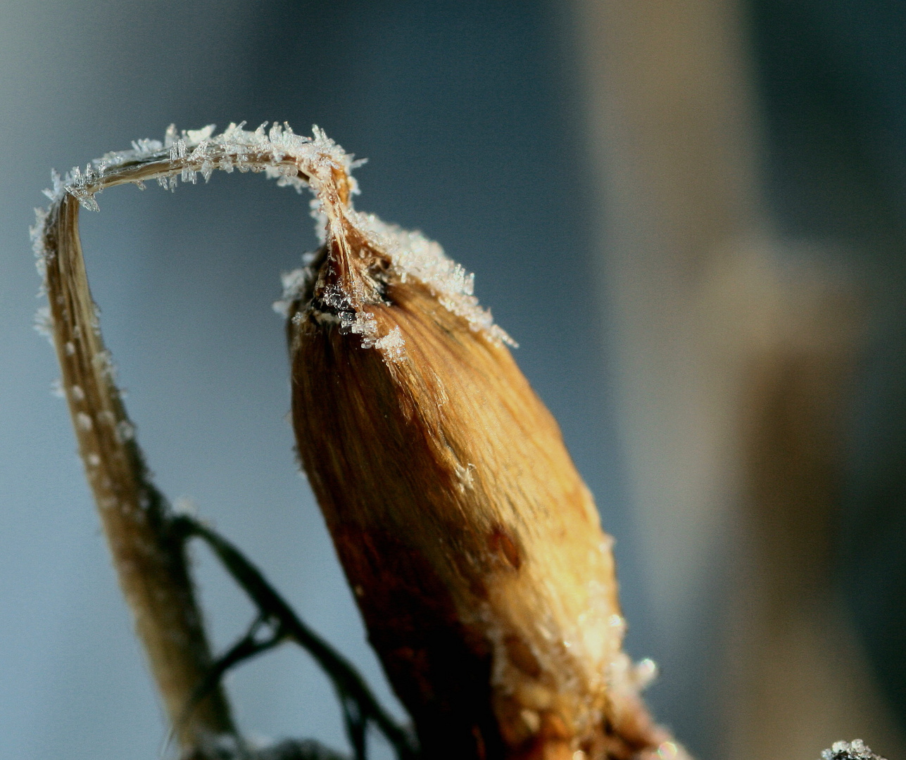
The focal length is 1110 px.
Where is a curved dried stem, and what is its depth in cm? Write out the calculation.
Pixel: (109, 415)
Endpoints: (172, 129), (181, 746)
Apparent span = √((181 - 172)² + (746 - 129)²) = 617 px
Physical span ≈ 2.7 cm
Distance from the camera = focal length · physical span / apparent span = 1110 · 2.7 / 617 = 4.9 cm
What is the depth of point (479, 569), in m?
0.045
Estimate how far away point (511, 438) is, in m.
0.045
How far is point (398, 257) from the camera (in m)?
0.045
